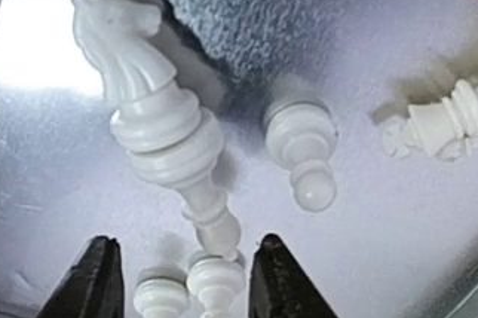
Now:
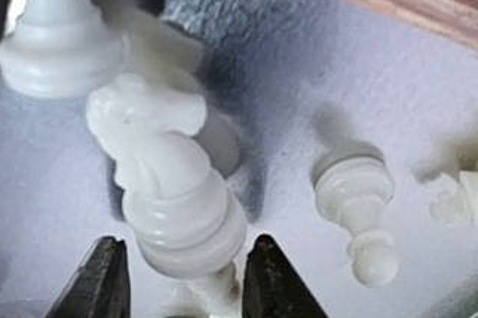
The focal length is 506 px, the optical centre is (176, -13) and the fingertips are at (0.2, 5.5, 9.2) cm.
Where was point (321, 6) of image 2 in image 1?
out of view
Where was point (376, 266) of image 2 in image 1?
[313, 190]
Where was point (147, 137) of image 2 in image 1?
[125, 37]
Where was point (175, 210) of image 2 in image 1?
[153, 104]
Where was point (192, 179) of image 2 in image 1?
[163, 76]
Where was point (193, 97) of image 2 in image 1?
[152, 5]
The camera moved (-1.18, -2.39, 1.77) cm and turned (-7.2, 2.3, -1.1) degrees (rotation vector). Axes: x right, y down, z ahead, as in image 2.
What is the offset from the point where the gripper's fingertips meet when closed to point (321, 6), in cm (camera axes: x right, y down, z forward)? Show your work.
Match in image 1: out of view, so can't triangulate
Estimated depth: about 7.5 cm
Right of the camera = (x - centre x) * depth / focal length = (321 - 176) * 7.5 / 506 = 2.1 cm
Down from the camera = (y - centre y) * depth / focal length = (6 - (-13)) * 7.5 / 506 = 0.3 cm
From the fingertips = (right, down, depth) - fingertips = (2.1, 0.3, 7.5) - (0.2, 5.5, 9.2) = (1.9, -5.2, -1.7) cm
Between the fingers? no
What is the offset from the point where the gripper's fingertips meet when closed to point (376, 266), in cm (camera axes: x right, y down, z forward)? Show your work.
Match in image 1: (313, 190)
Lens distortion: too large to triangulate
Estimated depth: about 7.4 cm
Right of the camera: about 3.5 cm
Down from the camera: about 4.8 cm
From the fingertips = (right, down, depth) - fingertips = (3.5, 4.8, 7.4) - (0.2, 5.5, 9.2) = (3.3, -0.7, -1.8) cm
Between the fingers? maybe
